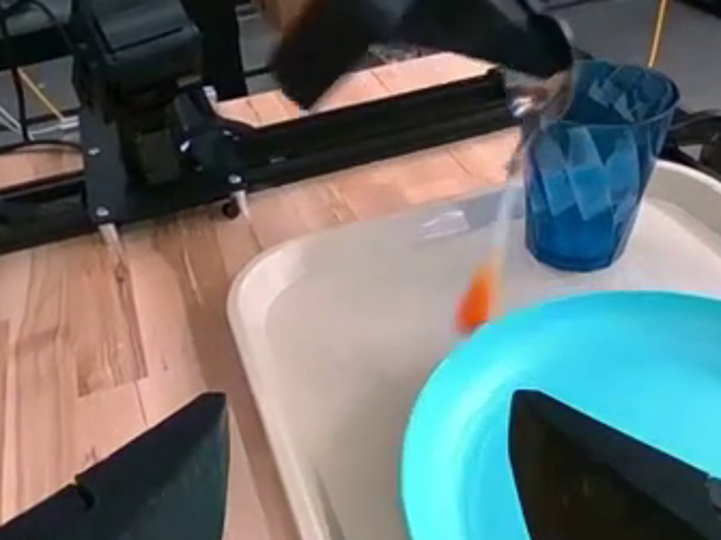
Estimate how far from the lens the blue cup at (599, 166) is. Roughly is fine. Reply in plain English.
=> Somewhere near 40 cm.
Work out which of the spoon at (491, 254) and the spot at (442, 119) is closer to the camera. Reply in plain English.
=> That would be the spoon at (491, 254).
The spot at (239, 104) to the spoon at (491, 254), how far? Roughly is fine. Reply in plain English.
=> ~33 cm
